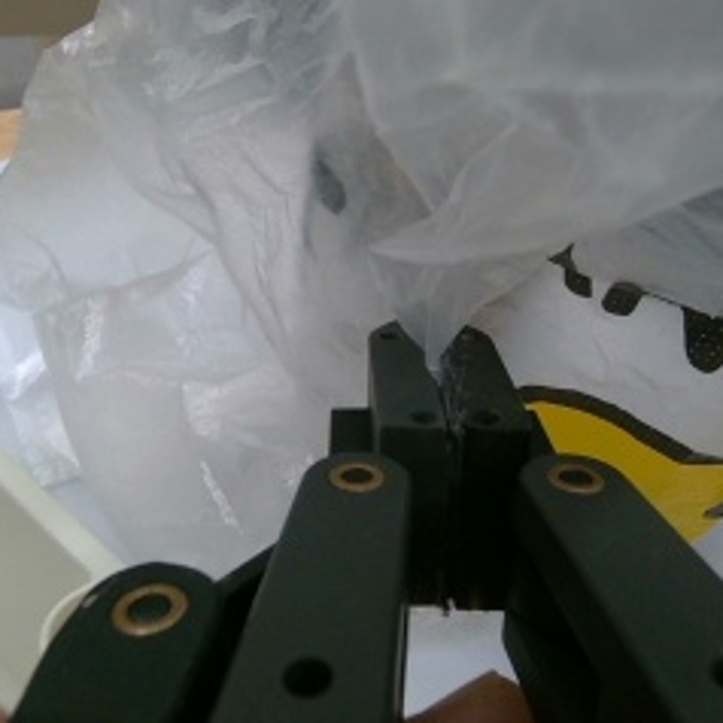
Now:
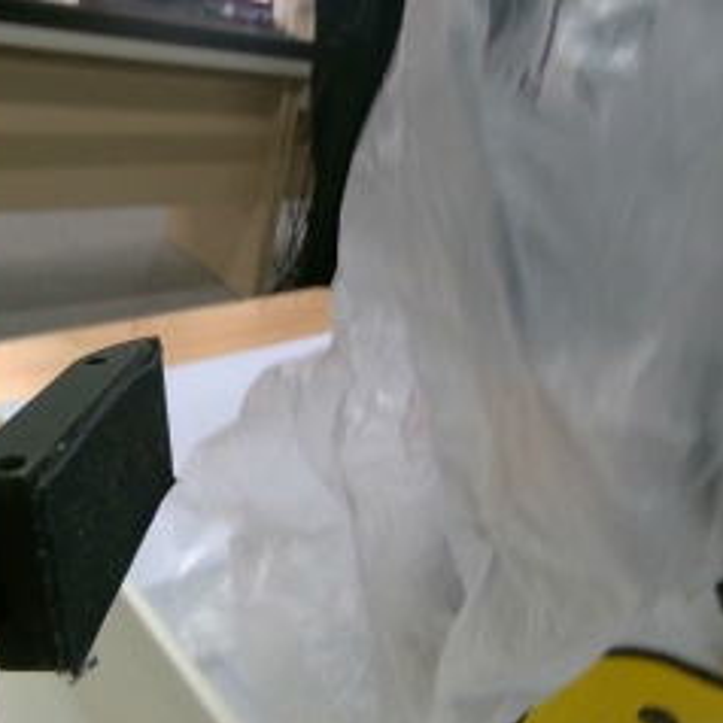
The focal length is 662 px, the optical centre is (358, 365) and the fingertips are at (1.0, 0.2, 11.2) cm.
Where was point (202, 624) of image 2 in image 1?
[53, 441]
